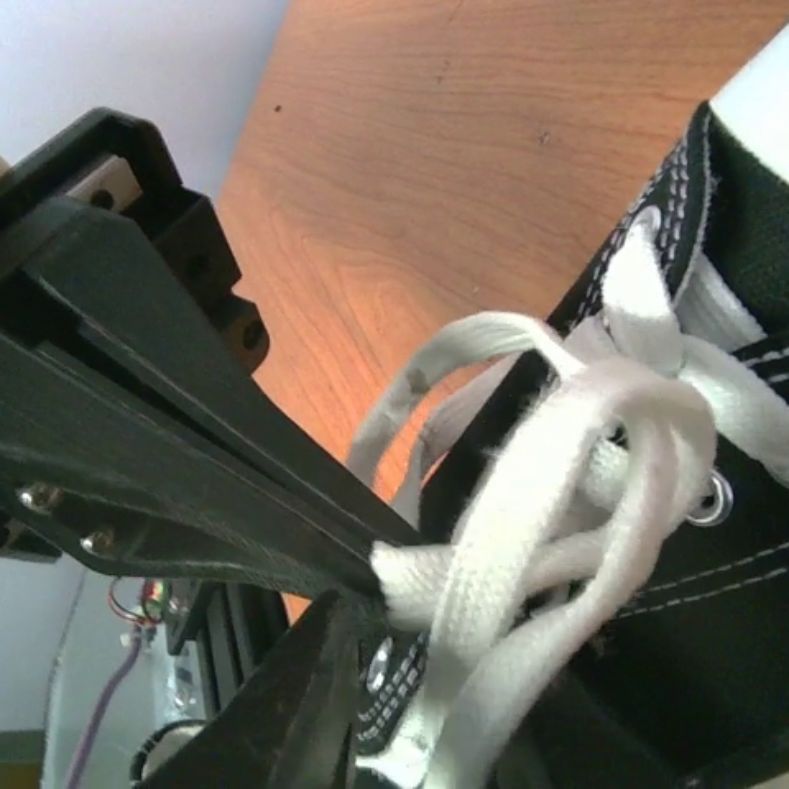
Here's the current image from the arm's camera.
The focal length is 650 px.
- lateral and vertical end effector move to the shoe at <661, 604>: 3.7 cm right, then 0.2 cm up
